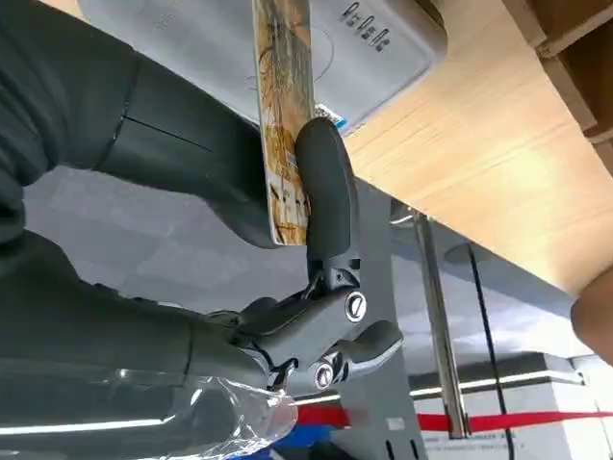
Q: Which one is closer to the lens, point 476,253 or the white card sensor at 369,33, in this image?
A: The white card sensor at 369,33
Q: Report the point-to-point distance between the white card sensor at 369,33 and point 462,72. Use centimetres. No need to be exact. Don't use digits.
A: Eight centimetres
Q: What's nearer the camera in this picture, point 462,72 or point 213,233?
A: Point 462,72
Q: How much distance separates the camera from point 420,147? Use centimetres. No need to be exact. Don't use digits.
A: Twenty-seven centimetres
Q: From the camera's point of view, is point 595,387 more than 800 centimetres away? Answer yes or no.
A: No
